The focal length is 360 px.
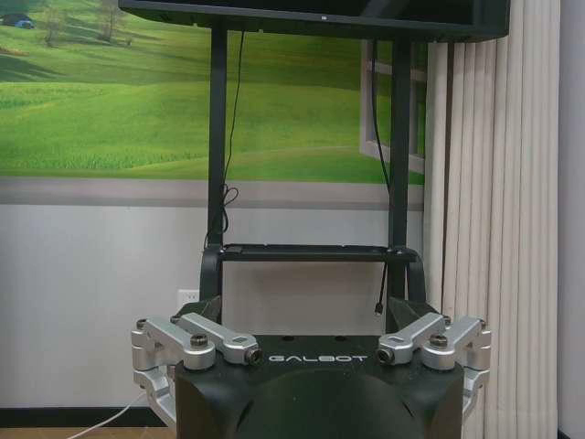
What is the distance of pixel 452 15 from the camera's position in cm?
91.0

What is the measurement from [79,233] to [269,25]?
2.704 feet

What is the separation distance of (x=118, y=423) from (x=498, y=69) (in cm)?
155.0

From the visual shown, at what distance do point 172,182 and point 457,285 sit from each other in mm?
899

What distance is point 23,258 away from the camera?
1.090 m

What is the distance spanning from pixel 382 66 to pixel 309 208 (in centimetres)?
50.1

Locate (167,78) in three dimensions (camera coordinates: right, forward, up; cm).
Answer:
(-36.9, 109.2, 44.1)

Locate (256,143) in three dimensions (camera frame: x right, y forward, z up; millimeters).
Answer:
(-99, 1114, 245)

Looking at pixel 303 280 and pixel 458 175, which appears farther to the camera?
pixel 303 280

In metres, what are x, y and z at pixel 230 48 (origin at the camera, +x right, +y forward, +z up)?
(-0.176, 1.093, 0.534)

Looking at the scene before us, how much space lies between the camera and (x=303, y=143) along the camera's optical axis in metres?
1.121

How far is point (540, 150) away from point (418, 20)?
50.9 centimetres

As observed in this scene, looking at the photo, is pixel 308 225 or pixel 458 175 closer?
pixel 458 175

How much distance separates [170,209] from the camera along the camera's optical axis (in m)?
1.108

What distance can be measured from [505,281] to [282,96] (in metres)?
0.857

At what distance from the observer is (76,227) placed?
1.094m

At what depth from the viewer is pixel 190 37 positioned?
3.579 ft

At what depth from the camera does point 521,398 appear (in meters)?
1.034

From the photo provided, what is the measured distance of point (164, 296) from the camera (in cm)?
111.7

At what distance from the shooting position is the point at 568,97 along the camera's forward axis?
102.5cm
